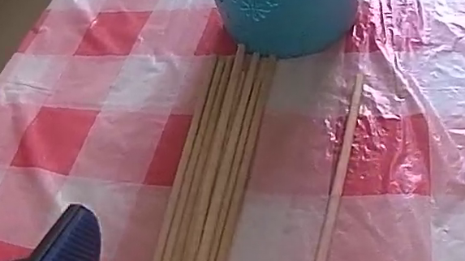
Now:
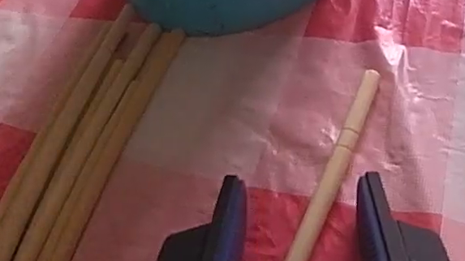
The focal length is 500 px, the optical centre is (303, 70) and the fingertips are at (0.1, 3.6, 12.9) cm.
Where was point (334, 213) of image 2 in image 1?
[381, 121]
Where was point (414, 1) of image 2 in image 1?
[395, 31]
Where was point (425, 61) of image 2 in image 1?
[406, 57]
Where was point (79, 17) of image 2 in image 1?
[202, 54]
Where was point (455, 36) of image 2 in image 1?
[419, 45]
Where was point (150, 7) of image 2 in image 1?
[261, 44]
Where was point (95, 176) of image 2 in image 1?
[252, 126]
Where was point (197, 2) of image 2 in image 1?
[291, 38]
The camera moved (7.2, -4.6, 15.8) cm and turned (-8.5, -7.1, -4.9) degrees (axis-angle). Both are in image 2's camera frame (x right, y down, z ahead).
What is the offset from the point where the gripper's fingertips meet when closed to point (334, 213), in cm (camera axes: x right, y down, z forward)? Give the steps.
Match in image 1: (381, 121)
Lens distortion: small
Without the rotation = (381, 121) rotated by (8.5, 7.1, 4.9) degrees = (444, 56)
Parallax in y = 56 - 213 = -157 px
Pixels from centre = 56 - 70 = -14 px
Depth = (focal length · move down - pixels from centre · move ahead) / parallax = (500 · (-4.6) - (-14) · 15.8) / (-157) = (-2300 - (-221.2)) / (-157) = -2078.8 / (-157) = 13.2 cm
Right of the camera = (x - centre x) · depth / focal length = (334 - 303) · 13.2 / 500 = 0.8 cm
Down from the camera = (y - centre y) · depth / focal length = (213 - 70) · 13.2 / 500 = 3.8 cm
From the fingertips = (right, down, depth) - fingertips = (0.8, 3.8, 13.2) - (0.1, 3.6, 12.9) = (0.7, 0.2, 0.3) cm
Between the fingers? yes
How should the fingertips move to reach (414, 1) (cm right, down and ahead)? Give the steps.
Match in image 1: (395, 31)
Lens distortion: small
Without the rotation = (395, 31) rotated by (8.5, 7.1, 4.9) degrees = (470, -36)
Parallax in x = 470 - 414 = 56 px
Pixels from centre = 470 - 303 = 167 px
Depth = (focal length · move right - pixels from centre · move ahead) / parallax = (500 · 7.2 - 167 · 15.8) / 56 = (3600 - 2638.6) / 56 = 961.4 / 56 = 17.2 cm
Right of the camera = (x - centre x) · depth / focal length = (414 - 303) · 17.2 / 500 = 3.8 cm
Down from the camera = (y - centre y) · depth / focal length = (1 - 70) · 17.2 / 500 = -2.4 cm
From the fingertips = (right, down, depth) - fingertips = (3.8, -2.4, 17.2) - (0.1, 3.6, 12.9) = (3.7, -6.0, 4.3) cm
Between the fingers? no
